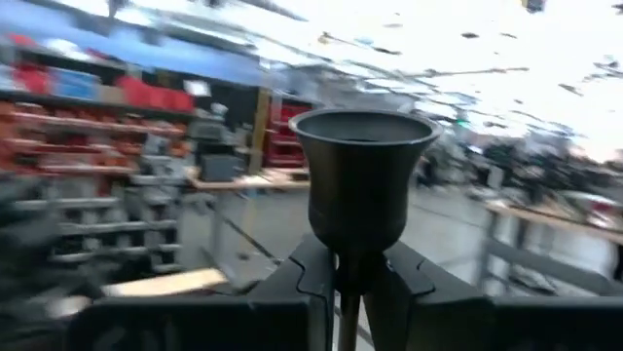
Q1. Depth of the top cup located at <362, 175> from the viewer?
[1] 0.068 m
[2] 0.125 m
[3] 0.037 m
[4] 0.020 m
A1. [1] 0.068 m

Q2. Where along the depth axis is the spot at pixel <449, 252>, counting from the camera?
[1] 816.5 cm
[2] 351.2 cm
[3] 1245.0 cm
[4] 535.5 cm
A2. [2] 351.2 cm

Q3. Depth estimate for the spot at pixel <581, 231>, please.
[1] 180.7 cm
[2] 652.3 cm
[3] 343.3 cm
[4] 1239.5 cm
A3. [1] 180.7 cm

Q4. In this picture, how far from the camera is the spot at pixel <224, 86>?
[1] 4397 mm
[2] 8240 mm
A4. [1] 4397 mm

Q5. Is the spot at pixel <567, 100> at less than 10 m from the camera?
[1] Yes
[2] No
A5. [1] Yes

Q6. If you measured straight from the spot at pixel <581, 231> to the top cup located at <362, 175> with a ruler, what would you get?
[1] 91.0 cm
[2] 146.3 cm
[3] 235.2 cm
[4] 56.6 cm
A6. [3] 235.2 cm

